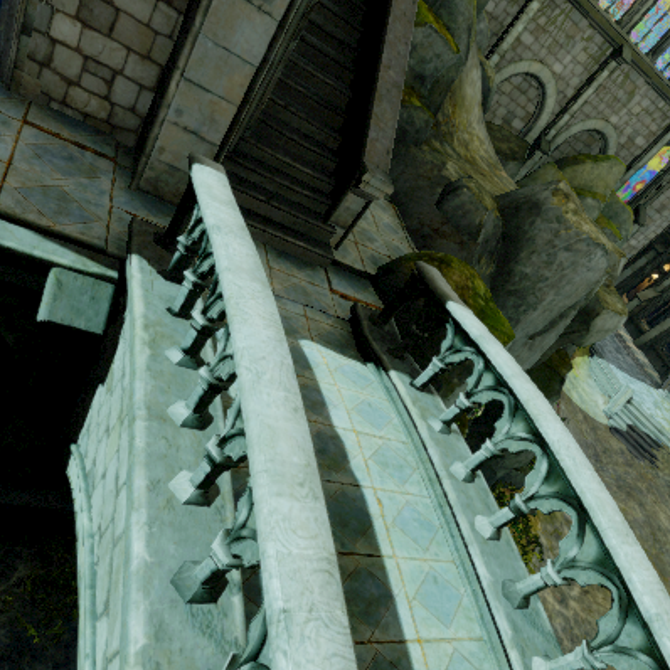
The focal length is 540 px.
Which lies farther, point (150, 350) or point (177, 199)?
point (177, 199)

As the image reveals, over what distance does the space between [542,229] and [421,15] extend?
539cm

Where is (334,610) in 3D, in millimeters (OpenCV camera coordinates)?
(-5, 1204, 2222)

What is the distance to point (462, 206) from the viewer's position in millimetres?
11646

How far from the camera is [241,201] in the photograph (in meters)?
7.95

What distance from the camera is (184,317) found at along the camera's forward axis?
5136mm

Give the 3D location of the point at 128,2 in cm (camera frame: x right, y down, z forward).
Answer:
(-240, -380, 674)

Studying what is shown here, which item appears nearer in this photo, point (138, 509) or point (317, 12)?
point (138, 509)

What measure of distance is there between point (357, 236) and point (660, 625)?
7.46 m

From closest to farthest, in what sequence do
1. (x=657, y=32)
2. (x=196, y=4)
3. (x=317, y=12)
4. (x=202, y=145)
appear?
(x=196, y=4), (x=202, y=145), (x=317, y=12), (x=657, y=32)

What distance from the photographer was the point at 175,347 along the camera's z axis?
15.2 ft

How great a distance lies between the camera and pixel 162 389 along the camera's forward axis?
13.8ft

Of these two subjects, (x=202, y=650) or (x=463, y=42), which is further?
(x=463, y=42)

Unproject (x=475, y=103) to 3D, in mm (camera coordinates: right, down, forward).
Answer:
(4035, -6533, 16401)

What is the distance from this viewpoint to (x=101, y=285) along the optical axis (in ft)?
19.1

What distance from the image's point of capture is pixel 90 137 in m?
7.35

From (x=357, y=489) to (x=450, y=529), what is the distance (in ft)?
3.54

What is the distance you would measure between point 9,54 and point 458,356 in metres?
6.45

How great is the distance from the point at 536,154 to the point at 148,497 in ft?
89.3

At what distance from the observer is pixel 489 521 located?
5159 mm

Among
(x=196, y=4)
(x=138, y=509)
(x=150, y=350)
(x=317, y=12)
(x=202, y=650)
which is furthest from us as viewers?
(x=317, y=12)

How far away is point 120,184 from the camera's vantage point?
7137mm

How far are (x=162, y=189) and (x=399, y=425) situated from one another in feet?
14.1
